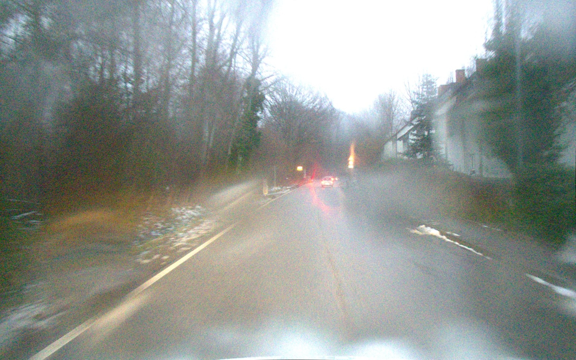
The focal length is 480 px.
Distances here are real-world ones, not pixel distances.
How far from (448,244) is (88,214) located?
1158cm

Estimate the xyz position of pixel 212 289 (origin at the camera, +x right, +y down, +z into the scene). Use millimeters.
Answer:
(-1110, 1484, 6725)

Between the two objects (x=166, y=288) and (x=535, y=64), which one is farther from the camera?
(x=535, y=64)

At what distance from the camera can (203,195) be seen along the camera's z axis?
2812cm

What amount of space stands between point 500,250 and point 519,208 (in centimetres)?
272

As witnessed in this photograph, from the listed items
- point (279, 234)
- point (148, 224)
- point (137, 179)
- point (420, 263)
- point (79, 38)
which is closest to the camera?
point (420, 263)

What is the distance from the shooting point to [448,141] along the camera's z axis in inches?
1191

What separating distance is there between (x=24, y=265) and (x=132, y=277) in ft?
10.6

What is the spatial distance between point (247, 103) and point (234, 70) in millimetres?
12354

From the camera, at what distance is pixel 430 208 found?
20.5 m

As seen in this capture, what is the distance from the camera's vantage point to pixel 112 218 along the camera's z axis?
1537cm

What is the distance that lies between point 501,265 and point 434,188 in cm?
1251

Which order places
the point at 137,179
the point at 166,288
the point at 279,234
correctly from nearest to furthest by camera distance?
1. the point at 166,288
2. the point at 279,234
3. the point at 137,179

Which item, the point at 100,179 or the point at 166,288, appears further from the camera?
the point at 100,179

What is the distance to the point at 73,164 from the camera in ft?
48.4

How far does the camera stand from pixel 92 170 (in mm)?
14097

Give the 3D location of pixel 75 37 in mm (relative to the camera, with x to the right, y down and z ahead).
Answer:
(-4233, -2579, 9419)

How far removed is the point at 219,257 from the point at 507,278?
4.96 m

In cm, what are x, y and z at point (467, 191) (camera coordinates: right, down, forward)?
(571, 44, 1579)

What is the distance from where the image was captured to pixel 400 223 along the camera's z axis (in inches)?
624

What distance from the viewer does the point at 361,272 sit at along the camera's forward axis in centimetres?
779

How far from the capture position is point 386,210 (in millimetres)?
22089

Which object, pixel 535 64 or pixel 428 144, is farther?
pixel 428 144
